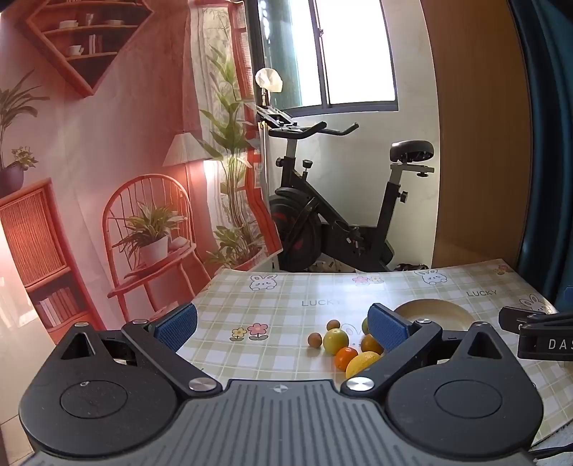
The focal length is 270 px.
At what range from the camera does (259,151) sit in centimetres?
132.1

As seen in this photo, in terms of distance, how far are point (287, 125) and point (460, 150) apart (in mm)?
899

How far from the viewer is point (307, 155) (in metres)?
1.584

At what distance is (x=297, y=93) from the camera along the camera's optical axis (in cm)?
160.0

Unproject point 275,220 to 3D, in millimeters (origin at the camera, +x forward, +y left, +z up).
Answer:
(1536, 29, 121)

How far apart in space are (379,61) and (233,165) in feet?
3.479

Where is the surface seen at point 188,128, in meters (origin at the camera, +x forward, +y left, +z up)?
(0.945, 0.362, 0.446)

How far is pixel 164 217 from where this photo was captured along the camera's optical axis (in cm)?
93.2

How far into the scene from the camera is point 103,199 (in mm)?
715

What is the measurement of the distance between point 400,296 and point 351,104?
4.307 feet

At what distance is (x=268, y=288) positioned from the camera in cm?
66.8

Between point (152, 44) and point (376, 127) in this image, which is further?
point (376, 127)

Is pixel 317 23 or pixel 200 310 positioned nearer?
pixel 200 310

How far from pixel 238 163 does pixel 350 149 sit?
0.648 metres

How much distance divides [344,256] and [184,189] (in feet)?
2.857

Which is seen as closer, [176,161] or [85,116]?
[85,116]

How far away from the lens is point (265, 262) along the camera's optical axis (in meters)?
1.474

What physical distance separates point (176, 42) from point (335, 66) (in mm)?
1002

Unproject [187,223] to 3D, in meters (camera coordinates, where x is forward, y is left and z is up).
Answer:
(1.039, 0.380, 0.076)

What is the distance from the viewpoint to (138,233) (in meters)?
0.842

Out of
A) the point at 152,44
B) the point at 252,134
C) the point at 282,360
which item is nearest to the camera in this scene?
the point at 282,360

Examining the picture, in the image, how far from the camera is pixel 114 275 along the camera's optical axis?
77.5 cm

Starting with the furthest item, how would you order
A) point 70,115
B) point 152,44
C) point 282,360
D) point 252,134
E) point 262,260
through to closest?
point 262,260
point 252,134
point 152,44
point 70,115
point 282,360
